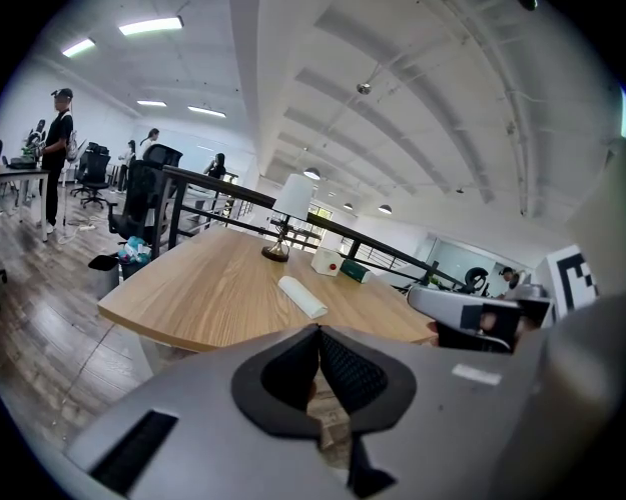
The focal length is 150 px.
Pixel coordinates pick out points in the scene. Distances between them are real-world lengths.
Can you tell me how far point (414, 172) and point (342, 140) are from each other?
2.502 m

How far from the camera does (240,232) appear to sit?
87.1cm

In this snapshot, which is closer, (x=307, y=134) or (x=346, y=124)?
(x=346, y=124)

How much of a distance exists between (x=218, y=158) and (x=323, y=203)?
15.430 ft

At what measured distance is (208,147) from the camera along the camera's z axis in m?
3.910

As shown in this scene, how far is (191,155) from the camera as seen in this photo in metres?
3.665

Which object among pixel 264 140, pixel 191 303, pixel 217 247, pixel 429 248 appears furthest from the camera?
pixel 429 248

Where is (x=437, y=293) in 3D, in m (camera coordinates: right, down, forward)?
(0.105, 0.037, 0.104)

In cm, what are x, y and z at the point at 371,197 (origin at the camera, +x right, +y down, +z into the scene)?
(263.6, -239.8, 642.7)

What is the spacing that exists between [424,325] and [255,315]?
0.688 meters

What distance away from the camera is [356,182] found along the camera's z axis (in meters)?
6.089

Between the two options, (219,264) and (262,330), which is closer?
(262,330)

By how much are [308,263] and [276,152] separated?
6646 millimetres

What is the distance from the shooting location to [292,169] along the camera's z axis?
616.0cm

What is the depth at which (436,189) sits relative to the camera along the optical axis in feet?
13.843

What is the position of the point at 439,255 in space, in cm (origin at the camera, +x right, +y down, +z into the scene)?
(553.0, 22.9, 550.5)

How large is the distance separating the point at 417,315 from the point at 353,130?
179.11 inches

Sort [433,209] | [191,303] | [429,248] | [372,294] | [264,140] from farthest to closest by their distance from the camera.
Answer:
[429,248] → [433,209] → [264,140] → [372,294] → [191,303]

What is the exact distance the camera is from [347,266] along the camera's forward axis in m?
0.884

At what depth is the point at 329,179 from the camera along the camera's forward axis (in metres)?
6.423

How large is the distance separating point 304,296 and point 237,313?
0.186 meters

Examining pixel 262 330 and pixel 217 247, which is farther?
pixel 217 247

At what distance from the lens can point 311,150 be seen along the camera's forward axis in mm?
4945
